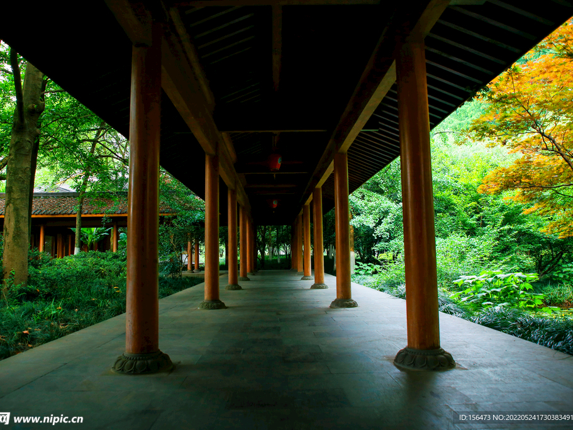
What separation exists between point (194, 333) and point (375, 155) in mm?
5128

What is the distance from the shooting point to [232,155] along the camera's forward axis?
28.6 ft

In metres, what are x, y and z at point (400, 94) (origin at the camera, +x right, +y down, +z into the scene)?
(1.07, -1.13, 3.42)

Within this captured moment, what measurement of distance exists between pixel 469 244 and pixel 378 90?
12381 millimetres

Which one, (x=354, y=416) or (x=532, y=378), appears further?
(x=532, y=378)

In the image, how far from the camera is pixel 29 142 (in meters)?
6.90

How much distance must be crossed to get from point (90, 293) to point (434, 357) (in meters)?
7.16

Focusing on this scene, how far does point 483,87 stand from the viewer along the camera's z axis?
14.4 ft

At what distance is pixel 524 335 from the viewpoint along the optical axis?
174 inches

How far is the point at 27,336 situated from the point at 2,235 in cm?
535

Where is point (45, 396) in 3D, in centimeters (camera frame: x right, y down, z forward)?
(-167, 126, 244)

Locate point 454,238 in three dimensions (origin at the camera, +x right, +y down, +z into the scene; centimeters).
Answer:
(664, 92, 1457)

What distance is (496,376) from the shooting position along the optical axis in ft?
9.51

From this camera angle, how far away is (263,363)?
3242mm

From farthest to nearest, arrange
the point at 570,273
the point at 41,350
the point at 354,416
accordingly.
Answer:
1. the point at 570,273
2. the point at 41,350
3. the point at 354,416

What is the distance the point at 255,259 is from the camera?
2054cm

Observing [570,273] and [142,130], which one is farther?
[570,273]

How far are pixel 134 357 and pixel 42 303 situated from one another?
13.4 feet

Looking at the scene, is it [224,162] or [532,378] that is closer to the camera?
[532,378]

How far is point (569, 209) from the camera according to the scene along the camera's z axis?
945 centimetres

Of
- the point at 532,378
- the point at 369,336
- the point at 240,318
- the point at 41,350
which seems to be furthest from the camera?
the point at 240,318

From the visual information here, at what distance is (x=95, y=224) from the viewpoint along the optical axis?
823 inches

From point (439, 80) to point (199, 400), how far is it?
4.07 meters
